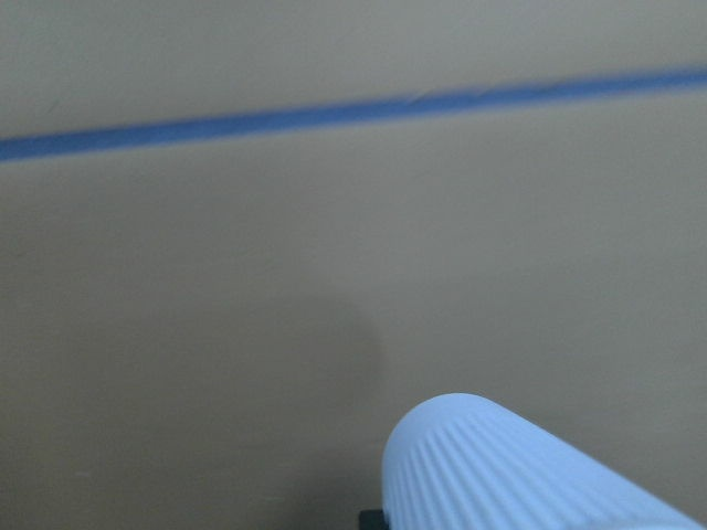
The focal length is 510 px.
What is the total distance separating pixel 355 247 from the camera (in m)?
0.218

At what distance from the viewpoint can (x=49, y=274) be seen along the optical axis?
211 millimetres

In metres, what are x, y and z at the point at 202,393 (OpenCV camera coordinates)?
(-0.065, 0.054, 0.222)

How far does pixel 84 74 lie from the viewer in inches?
7.91

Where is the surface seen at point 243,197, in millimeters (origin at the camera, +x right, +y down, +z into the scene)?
(-46, -29, 212)

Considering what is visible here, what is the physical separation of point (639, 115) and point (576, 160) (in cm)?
3.3

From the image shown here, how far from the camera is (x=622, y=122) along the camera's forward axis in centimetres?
21.8

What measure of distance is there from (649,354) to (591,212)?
0.234 ft

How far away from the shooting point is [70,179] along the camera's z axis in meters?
0.207

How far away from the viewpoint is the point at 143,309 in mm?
216

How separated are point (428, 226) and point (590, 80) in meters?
0.091

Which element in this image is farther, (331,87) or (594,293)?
(594,293)

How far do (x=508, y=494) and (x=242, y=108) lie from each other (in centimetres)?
16.8

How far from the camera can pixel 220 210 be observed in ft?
0.697

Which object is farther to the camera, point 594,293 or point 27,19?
point 594,293

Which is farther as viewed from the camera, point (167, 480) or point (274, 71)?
point (167, 480)

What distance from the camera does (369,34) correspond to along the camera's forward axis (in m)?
0.205

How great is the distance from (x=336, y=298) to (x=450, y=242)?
0.054 meters

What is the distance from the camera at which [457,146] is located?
0.215 m

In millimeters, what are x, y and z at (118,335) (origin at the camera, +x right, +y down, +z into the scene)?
(-99, 28, 217)

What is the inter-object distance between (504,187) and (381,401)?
0.107 metres
